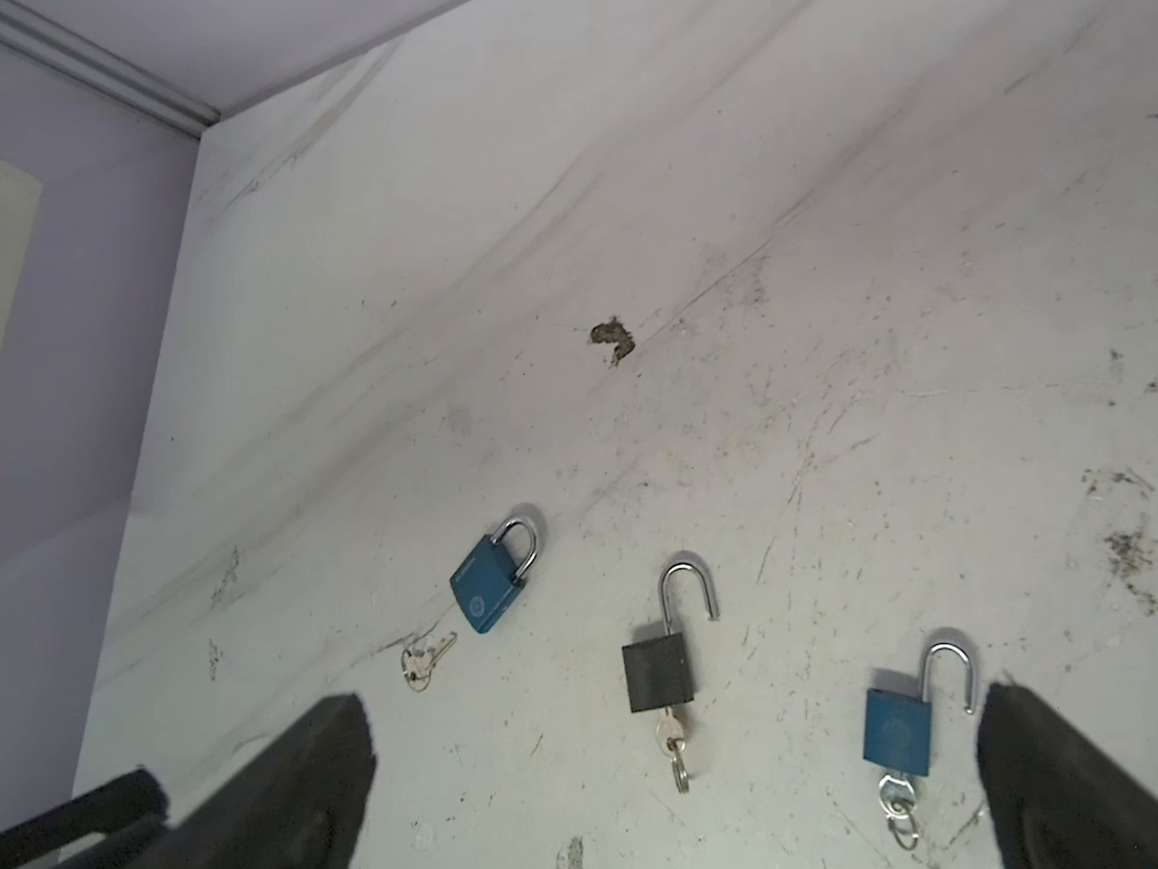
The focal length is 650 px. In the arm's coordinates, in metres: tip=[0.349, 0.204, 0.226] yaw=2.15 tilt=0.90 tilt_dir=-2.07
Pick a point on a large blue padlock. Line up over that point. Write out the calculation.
Large blue padlock: pixel (492, 583)
Going straight down, the gripper lands at: (915, 618)
Offset right in the picture: about -0.218 m
Offset up in the picture: about 0.011 m
Picture right, in the arm's axes = (cos(yaw), sin(yaw)) = (cos(2.15), sin(2.15)) = (-0.547, 0.837)
Picture up, in the arm's axes = (-sin(yaw), cos(yaw)) = (-0.837, -0.547)
Move = offset right * picture right + offset up * picture up = -0.218 * (-0.547, 0.837) + 0.011 * (-0.837, -0.547) = (0.110, -0.188) m
Target = tip + move = (0.349, 0.204) + (0.110, -0.188) = (0.459, 0.016) m
Distance to move = sqrt(0.110^2 + (-0.188)^2) = 0.218 m
Lined up already (within 0.02 m)? 0.218 >= 0.02, so no
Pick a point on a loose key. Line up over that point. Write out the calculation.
Loose key: pixel (425, 657)
Going straight down, the gripper lands at: (915, 618)
Offset right in the picture: about -0.281 m
Offset up in the picture: about -0.029 m
Picture right, in the arm's axes = (cos(yaw), sin(yaw)) = (cos(2.15), sin(2.15)) = (-0.547, 0.837)
Picture up, in the arm's axes = (-sin(yaw), cos(yaw)) = (-0.837, -0.547)
Move = offset right * picture right + offset up * picture up = -0.281 * (-0.547, 0.837) + (-0.029) * (-0.837, -0.547) = (0.178, -0.219) m
Target = tip + move = (0.349, 0.204) + (0.178, -0.219) = (0.527, -0.015) m
Distance to move = sqrt(0.178^2 + (-0.219)^2) = 0.282 m
Lined up already (within 0.02 m)? 0.282 >= 0.02, so no
